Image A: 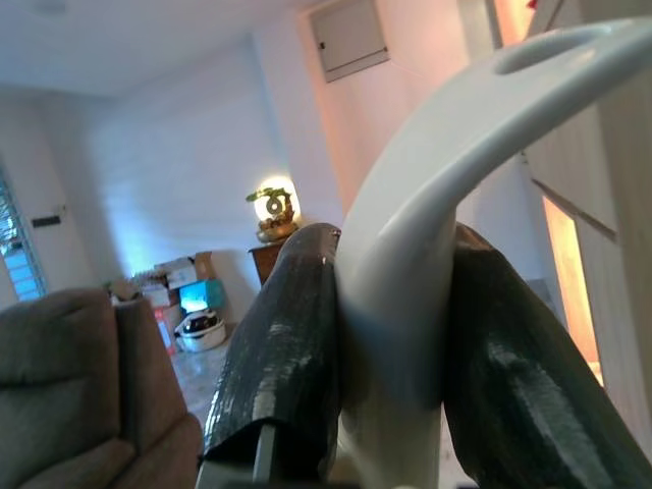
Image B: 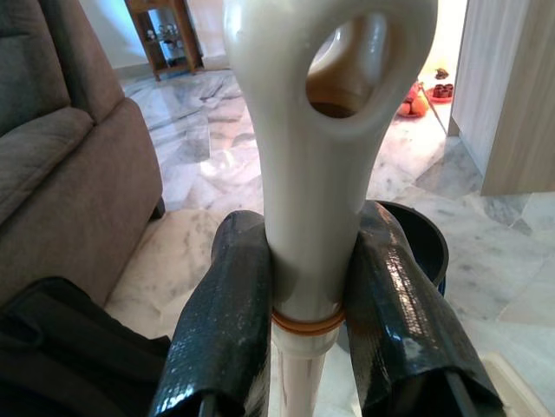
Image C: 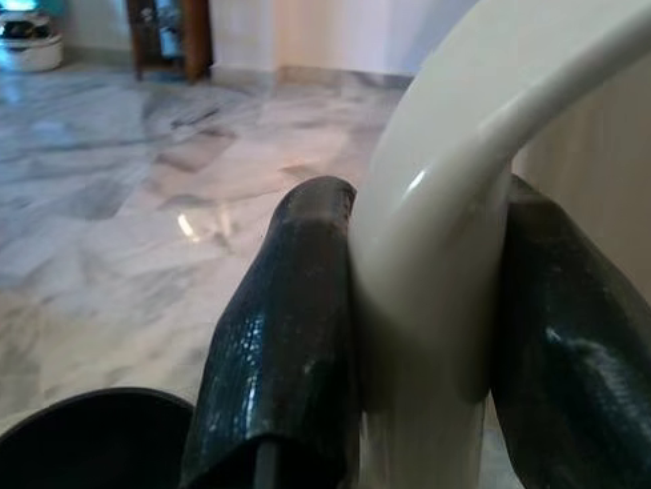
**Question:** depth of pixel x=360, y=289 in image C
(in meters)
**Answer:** 0.066 meters

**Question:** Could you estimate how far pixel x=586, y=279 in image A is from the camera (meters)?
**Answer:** 1.040 meters

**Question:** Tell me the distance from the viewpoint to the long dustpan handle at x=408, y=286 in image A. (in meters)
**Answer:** 0.061 meters

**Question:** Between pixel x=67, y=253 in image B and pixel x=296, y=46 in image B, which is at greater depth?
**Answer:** pixel x=67, y=253 in image B

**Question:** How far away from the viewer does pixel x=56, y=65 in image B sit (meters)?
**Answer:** 0.877 meters

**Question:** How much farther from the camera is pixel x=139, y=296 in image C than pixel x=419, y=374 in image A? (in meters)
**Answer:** 1.154 meters

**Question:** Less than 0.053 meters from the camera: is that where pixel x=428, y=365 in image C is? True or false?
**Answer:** false

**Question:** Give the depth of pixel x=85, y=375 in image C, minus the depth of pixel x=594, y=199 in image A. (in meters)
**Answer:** 0.136 meters

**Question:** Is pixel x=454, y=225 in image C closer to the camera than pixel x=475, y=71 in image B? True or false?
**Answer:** true

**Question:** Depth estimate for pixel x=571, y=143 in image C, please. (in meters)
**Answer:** 0.668 meters

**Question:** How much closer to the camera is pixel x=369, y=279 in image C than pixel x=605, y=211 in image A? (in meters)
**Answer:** 0.768 meters

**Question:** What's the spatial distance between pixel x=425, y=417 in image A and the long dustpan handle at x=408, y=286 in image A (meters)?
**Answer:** 0.029 meters

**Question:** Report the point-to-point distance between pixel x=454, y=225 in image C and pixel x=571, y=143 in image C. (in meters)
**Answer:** 0.692 meters

